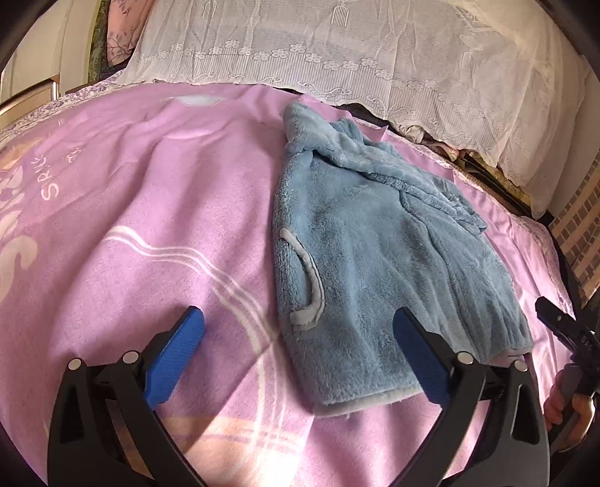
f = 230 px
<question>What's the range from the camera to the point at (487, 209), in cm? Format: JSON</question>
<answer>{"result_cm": 46.4}</answer>
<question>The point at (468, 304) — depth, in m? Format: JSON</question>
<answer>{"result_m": 0.173}</answer>
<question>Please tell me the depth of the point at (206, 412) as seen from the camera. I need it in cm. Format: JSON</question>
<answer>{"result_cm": 7.5}</answer>
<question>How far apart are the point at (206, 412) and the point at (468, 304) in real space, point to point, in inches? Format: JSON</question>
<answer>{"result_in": 8.9}</answer>
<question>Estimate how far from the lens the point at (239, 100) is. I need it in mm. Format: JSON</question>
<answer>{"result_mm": 435}</answer>
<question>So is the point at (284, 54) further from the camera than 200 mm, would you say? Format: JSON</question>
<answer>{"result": true}</answer>
